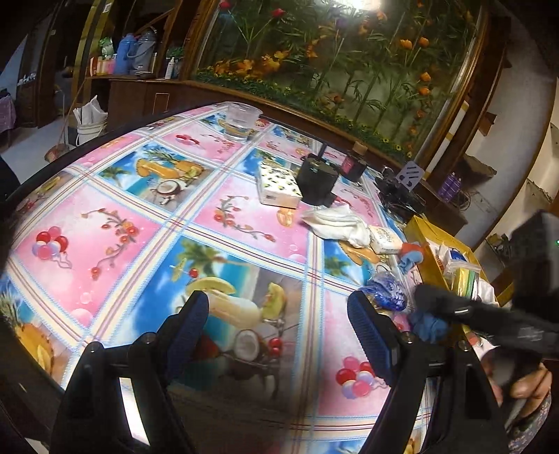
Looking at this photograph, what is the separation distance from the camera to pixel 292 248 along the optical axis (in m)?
0.239

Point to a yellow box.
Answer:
(451, 265)

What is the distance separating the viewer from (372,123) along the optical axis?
4.080 ft

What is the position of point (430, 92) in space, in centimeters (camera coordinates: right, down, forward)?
(108.0, -100.8, 97.3)

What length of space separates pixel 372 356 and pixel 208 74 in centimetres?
164.7

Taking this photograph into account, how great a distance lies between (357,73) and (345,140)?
49.7cm

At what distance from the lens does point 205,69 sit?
1.108 meters

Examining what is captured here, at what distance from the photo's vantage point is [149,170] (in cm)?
24.3

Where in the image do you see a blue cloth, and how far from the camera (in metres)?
(428, 323), 0.178 metres

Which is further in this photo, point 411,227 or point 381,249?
point 411,227

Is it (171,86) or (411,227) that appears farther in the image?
(171,86)

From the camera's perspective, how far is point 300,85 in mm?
1153

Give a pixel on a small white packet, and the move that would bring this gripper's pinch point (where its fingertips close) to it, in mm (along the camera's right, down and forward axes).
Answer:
(384, 239), offset (162, -28, 169)

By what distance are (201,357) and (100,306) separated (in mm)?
86

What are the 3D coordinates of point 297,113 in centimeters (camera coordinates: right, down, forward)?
(12.1, -75.5, 118.2)

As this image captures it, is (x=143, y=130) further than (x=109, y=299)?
Yes

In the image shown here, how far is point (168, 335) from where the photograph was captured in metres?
0.073

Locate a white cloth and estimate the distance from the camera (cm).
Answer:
(335, 222), 27.7 cm

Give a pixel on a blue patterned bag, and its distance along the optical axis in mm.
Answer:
(384, 295), 209 mm

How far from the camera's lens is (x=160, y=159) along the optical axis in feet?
0.881

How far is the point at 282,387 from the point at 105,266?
16.8cm

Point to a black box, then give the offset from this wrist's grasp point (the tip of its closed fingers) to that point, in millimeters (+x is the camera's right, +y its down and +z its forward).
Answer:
[318,180], offset (58, -114, 170)

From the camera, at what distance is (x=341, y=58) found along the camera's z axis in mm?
978
